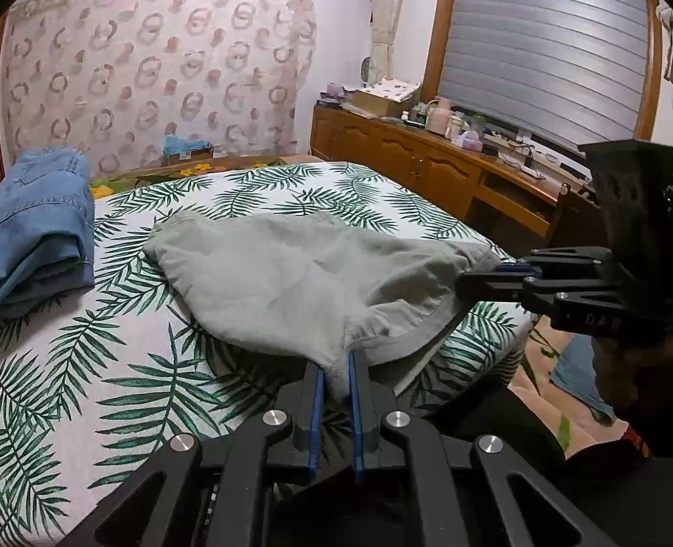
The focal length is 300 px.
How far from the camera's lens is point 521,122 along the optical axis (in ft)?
4.274

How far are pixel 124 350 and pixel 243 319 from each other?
0.360 feet

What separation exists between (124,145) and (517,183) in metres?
2.181

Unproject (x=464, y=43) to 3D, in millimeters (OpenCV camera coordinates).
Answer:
(796, -1465, 1371)

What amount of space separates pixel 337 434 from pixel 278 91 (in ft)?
7.161

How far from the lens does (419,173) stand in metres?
1.497

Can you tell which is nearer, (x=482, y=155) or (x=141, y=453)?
(x=141, y=453)

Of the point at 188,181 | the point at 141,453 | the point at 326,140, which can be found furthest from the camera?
the point at 326,140

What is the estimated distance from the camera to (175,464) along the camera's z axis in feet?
0.161

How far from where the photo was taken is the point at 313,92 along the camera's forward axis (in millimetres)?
1969

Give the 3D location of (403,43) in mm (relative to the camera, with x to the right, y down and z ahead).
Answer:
(465, -1635, 1648)

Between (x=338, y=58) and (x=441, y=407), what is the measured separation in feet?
7.923

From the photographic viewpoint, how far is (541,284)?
126 millimetres

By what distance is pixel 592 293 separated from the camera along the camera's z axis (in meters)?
0.103

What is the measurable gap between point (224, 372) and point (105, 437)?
9.2cm

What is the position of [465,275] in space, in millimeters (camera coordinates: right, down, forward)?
(70, 1, 155)

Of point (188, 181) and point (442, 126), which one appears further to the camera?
point (442, 126)

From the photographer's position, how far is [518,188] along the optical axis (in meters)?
1.170

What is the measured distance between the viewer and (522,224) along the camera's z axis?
1.153m

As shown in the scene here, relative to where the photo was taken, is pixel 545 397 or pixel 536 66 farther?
pixel 536 66

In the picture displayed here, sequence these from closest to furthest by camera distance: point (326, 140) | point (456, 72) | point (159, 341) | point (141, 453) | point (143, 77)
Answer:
point (141, 453) → point (159, 341) → point (143, 77) → point (456, 72) → point (326, 140)

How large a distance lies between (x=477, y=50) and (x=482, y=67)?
0.415 feet

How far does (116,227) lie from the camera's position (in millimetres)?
296
